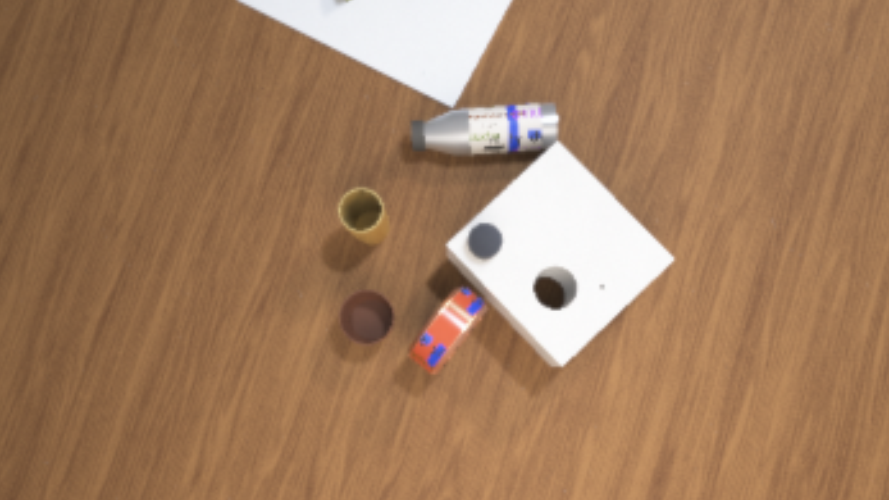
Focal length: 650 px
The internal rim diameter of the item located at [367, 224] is 1.5in.
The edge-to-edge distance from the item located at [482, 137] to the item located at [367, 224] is 2.6in.
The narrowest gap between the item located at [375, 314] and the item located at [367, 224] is 1.9in.
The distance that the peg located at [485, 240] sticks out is 0.5in.
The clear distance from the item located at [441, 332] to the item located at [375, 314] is 1.0in.
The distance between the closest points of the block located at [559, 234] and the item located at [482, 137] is 0.4in.
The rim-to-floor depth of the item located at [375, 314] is 1.3in.
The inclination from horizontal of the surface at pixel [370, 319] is 1°.
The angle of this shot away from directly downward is 10°.
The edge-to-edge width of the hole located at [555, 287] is 1.6in.
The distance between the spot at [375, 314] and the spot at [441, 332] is 4.2in.
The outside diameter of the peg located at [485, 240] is 1.3in.
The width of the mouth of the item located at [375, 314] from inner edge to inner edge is 2.0in.
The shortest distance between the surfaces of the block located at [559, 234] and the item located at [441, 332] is 0.3in.
